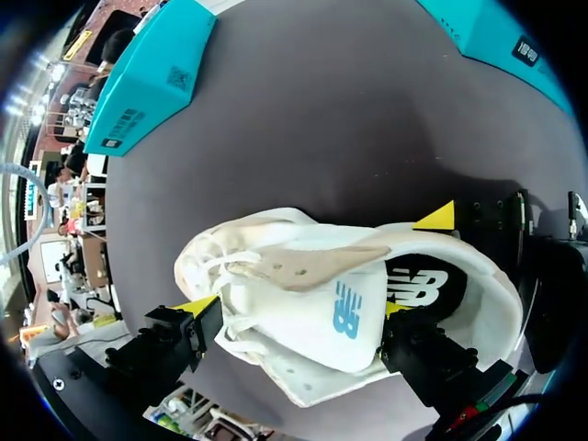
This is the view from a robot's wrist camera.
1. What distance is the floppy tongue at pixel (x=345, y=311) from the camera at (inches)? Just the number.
3
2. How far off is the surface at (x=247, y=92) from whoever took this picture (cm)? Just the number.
20
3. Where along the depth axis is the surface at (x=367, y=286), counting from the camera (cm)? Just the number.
8
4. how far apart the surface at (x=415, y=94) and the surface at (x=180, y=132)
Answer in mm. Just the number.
331
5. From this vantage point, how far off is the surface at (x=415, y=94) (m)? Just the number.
0.13
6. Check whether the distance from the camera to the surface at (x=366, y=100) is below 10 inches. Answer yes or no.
yes
